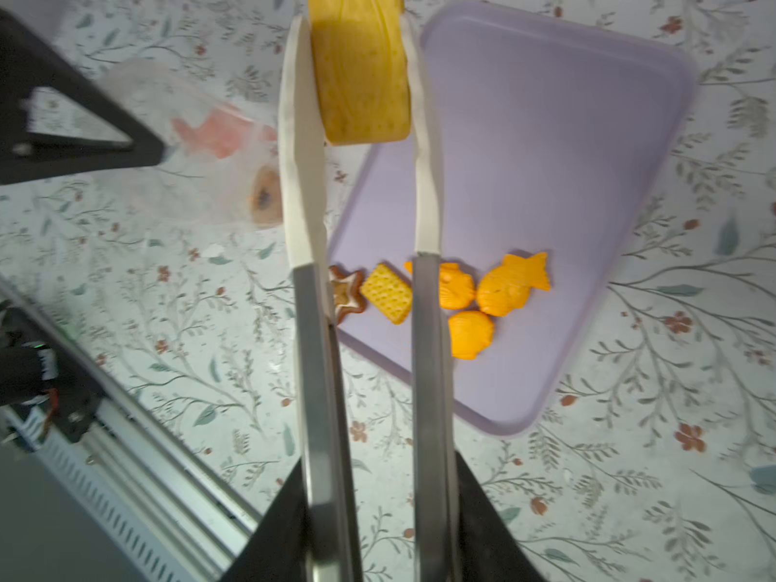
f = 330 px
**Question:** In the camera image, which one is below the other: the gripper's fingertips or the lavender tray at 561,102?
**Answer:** the gripper's fingertips

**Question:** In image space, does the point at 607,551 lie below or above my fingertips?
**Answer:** below

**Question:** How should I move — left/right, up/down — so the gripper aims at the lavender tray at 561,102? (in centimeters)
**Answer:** right by 14.9, then up by 9.4

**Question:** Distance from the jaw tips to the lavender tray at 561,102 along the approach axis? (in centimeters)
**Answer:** 24.9

